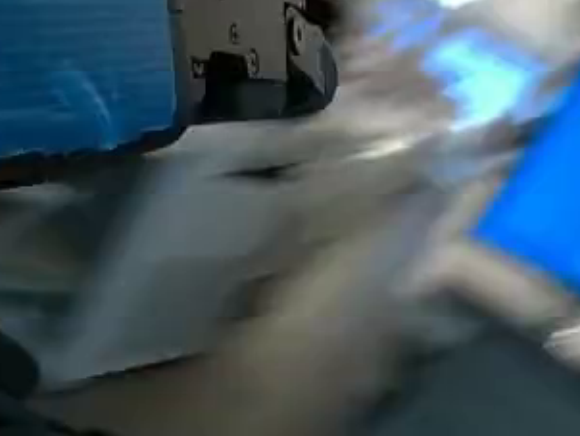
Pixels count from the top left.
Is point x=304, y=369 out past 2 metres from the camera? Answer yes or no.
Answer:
Yes.
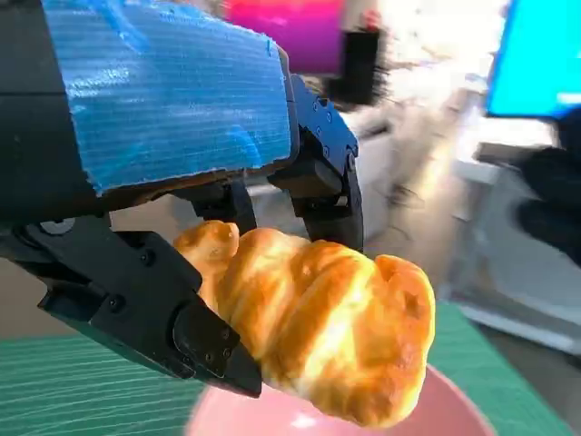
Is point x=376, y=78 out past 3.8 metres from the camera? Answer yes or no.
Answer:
No.
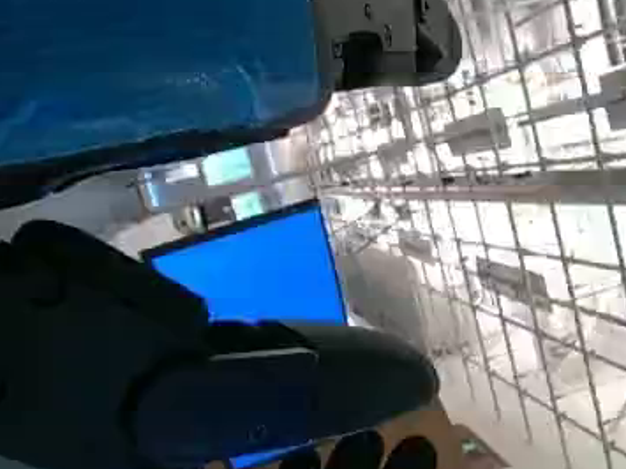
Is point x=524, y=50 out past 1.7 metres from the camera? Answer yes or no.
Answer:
Yes.
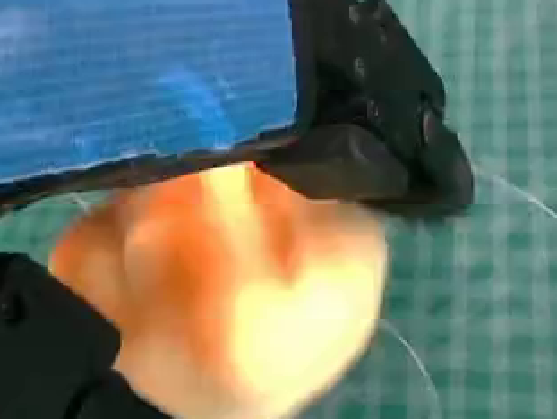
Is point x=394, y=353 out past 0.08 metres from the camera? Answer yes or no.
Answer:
Yes.
